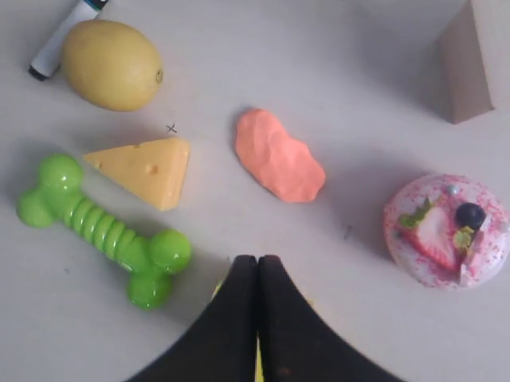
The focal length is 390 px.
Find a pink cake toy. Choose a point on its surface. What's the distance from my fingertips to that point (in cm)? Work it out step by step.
Where the fingertips would meet: pixel (258, 285), depth ≈ 12.0 cm
Pink cake toy: pixel (447, 227), depth ≈ 21.8 cm
Ahead = object depth − fingertip depth = 21.8 − 12.0 = 9.8 cm
Right of the fingertips ≈ 10.5 cm
Down from the fingertips ≈ -0.5 cm
Distance = √(ahead² + right² + down²) = √(9.8² + 10.5² + (-0.5)²) = 14.4 cm
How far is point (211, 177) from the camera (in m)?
0.294
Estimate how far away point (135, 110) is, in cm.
30.7
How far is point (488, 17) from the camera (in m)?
0.208
